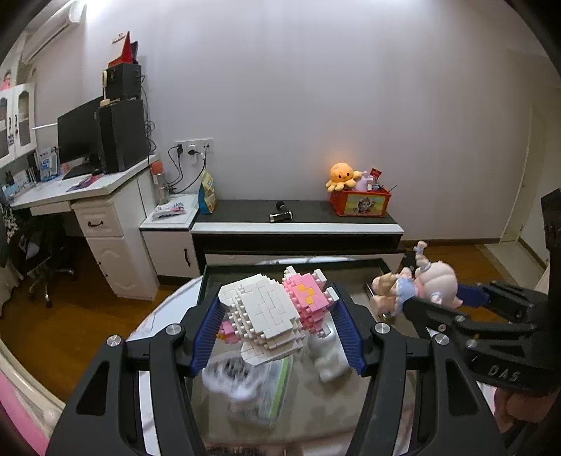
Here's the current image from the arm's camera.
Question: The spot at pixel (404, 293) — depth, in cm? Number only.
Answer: 13.3

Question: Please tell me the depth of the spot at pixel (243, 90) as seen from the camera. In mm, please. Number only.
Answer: 1013

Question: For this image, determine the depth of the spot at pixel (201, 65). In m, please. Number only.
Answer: 0.901

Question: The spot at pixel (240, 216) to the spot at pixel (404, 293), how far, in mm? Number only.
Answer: 1078

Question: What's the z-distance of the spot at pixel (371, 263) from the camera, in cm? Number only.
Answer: 32.5

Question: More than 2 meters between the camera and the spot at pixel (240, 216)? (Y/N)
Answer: N

